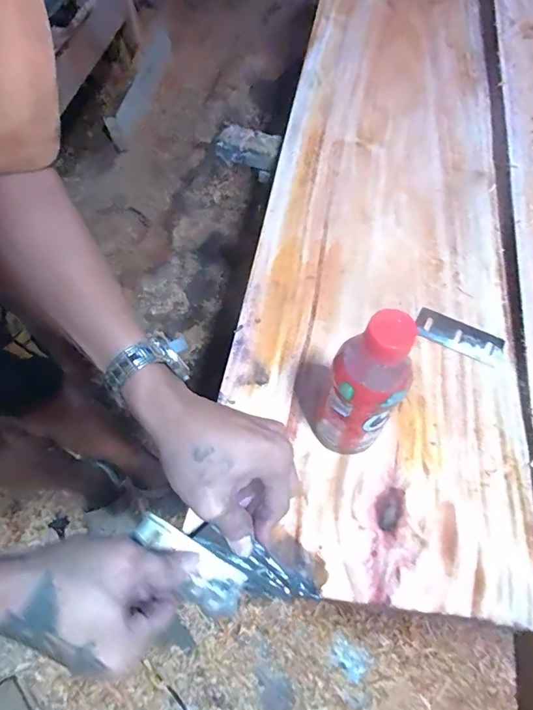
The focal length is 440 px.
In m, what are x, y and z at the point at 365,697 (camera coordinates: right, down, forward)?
(0.217, 0.749, 0.960)

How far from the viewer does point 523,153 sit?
0.62 meters

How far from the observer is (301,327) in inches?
18.20

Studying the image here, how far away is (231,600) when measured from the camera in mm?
1051

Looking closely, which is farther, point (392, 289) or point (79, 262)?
point (392, 289)

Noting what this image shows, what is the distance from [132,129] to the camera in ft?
6.42

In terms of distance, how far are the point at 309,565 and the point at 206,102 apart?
2142 mm

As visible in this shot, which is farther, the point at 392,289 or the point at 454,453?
the point at 392,289

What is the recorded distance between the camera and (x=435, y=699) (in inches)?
37.23

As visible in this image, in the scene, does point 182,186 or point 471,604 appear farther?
point 182,186

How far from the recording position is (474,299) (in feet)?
1.60

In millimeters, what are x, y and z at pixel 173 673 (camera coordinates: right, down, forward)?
(-210, 722, 993)

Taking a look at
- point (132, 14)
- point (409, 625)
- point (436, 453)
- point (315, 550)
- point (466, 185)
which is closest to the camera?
point (315, 550)

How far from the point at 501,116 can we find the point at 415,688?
3.682 ft

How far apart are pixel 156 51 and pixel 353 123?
6.355ft

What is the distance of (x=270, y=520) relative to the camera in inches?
13.38

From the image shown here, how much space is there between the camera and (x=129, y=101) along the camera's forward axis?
199.7 centimetres

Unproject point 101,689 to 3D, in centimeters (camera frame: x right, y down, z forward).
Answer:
(-37.0, 74.9, 98.2)

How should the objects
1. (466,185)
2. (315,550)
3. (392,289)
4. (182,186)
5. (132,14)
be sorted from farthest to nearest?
(132,14) → (182,186) → (466,185) → (392,289) → (315,550)

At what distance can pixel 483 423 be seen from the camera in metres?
0.42

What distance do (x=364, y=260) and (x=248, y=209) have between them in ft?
4.26

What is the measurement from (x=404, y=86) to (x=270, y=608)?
111.6 centimetres

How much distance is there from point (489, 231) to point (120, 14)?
2.29 meters
